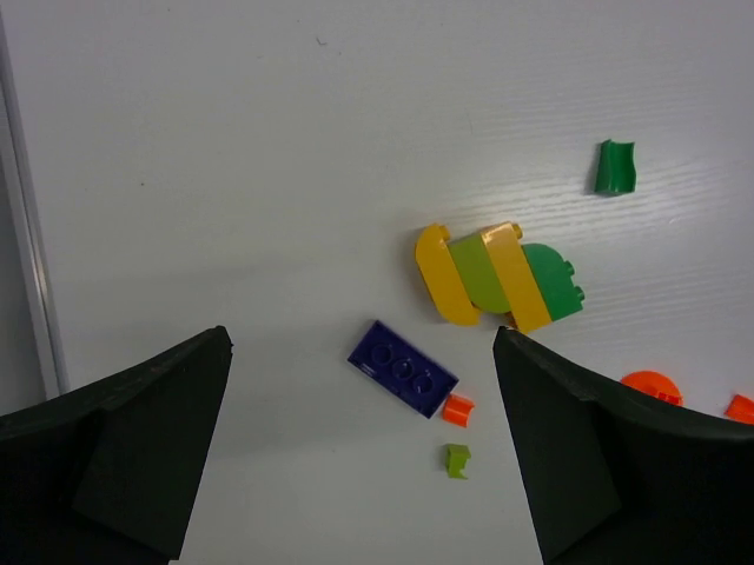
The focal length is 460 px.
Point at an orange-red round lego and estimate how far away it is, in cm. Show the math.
Pixel: (653, 383)
Edge pixels: (630, 374), (680, 394)
Size in pixels = √((680 − 630)² + (394 − 374)²) = 54 px
Physical size ≈ 3.3 cm
Depth = focal length × physical size ÷ size in pixels = 460 × 3.3 ÷ 54 = 28.1 cm
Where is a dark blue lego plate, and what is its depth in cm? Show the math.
Pixel: (383, 356)
Edge pixels: (361, 339), (443, 399)
Size in pixels = √((443 − 361)² + (399 − 339)²) = 102 px
Physical size ≈ 6.4 cm
Depth = focal length × physical size ÷ size in pixels = 460 × 6.4 ÷ 102 = 28.9 cm
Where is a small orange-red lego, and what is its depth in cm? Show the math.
Pixel: (456, 411)
Edge pixels: (453, 423), (462, 396)
Size in pixels = √((462 − 453)² + (423 − 396)²) = 28 px
Physical size ≈ 1.8 cm
Depth = focal length × physical size ÷ size in pixels = 460 × 1.8 ÷ 28 = 29.6 cm
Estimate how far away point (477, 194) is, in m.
0.29
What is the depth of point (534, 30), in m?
0.28
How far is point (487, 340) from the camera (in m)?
0.29
